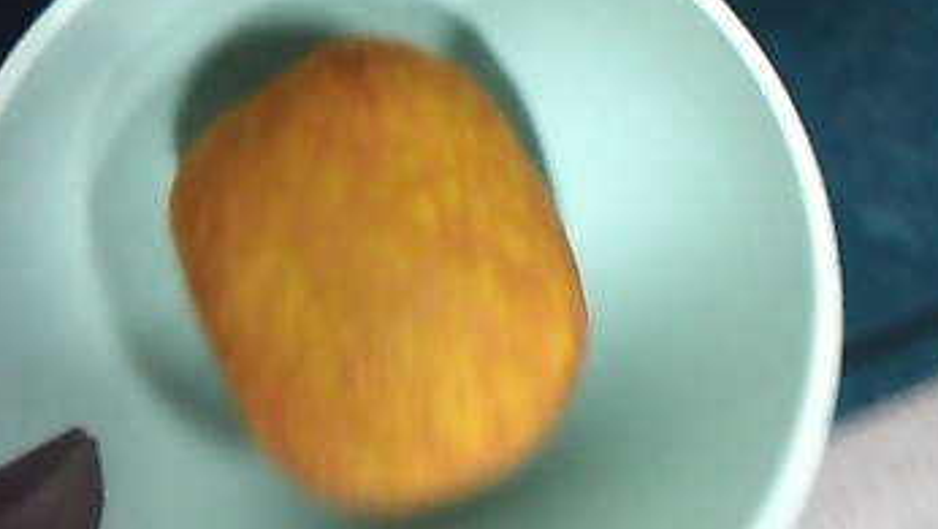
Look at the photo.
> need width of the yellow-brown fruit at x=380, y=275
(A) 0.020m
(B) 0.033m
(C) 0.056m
(C)
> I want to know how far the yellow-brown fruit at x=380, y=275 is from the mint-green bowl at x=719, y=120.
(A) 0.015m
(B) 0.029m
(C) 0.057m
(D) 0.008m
(C)
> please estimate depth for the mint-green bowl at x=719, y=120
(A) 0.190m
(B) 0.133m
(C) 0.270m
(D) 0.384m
(A)
